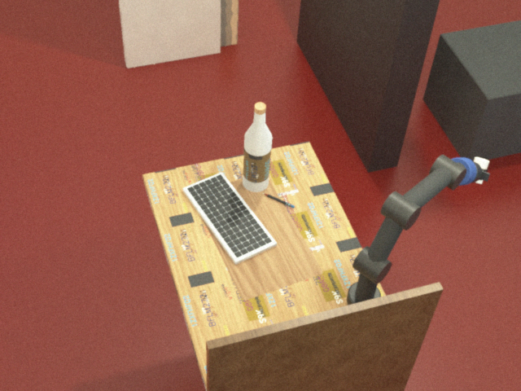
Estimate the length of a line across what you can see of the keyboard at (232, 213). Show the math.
True span ~ 13.1 cm
Edges: (210, 230), (246, 204)
Span in the image = sqrt((246 - 210)**2 + (230 - 204)**2) = 44 px
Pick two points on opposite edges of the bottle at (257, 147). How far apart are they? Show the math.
True span ~ 7.2 cm
Edges: (244, 146), (270, 148)
Span in the image = sqrt((270 - 244)**2 + (148 - 146)**2) = 26 px
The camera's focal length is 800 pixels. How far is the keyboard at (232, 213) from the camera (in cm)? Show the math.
Depth = focal length * true span / span in the image = 800 * 13.1 / 44 = 238.2 cm
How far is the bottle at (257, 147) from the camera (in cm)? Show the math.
Depth = focal length * true span / span in the image = 800 * 7.2 / 26 = 221.5 cm
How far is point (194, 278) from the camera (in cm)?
209.4
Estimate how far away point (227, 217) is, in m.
2.217
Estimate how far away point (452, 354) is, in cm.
278.7
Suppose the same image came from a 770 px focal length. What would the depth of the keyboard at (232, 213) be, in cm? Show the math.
Depth = focal length * true span / span in the image = 770 * 13.1 / 44 = 229.2 cm
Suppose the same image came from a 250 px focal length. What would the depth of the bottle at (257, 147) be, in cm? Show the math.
Depth = focal length * true span / span in the image = 250 * 7.2 / 26 = 69.2 cm
